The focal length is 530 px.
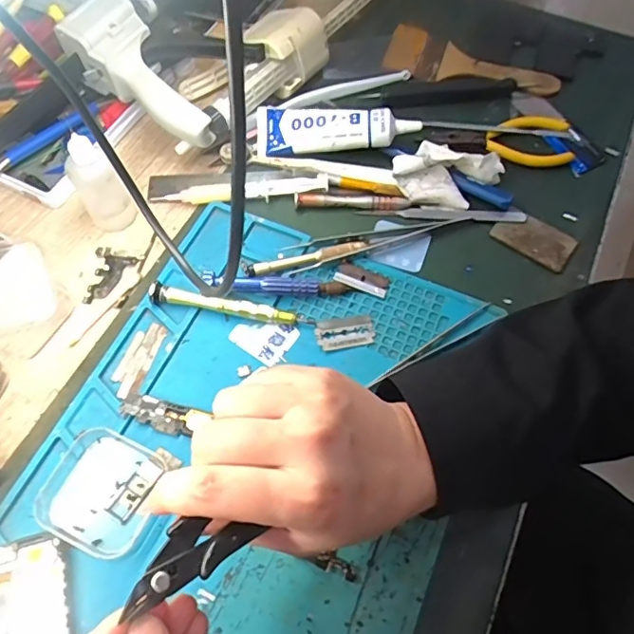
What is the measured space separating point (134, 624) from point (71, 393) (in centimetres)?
19.2

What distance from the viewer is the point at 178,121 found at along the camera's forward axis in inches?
16.12

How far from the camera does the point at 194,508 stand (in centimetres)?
22.2

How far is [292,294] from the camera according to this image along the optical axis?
387 millimetres

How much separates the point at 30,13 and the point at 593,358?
0.575 meters

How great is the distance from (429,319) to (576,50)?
1.157ft

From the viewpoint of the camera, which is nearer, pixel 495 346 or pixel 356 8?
pixel 495 346

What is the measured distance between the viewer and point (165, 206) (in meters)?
0.428

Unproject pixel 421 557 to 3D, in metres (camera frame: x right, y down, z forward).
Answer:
(0.062, 0.142, 0.311)

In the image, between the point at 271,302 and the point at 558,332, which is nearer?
the point at 558,332

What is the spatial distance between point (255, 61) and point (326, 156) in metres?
0.103

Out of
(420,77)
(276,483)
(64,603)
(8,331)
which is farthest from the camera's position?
(420,77)

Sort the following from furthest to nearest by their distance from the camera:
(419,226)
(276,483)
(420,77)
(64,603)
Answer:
(420,77) > (419,226) > (64,603) > (276,483)

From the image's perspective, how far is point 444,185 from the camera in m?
0.427

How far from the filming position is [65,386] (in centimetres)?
36.1

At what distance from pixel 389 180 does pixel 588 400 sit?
231 millimetres

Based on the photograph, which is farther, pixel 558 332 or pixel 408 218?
pixel 408 218

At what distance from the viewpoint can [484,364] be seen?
291 millimetres

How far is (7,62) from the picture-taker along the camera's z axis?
46.9cm

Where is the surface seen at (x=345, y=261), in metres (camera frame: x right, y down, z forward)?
(0.022, -0.042, 0.403)

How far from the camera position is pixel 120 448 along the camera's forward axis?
0.335 metres

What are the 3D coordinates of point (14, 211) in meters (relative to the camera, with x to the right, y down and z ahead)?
(-0.247, -0.087, 0.432)

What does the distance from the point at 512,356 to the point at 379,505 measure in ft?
0.386
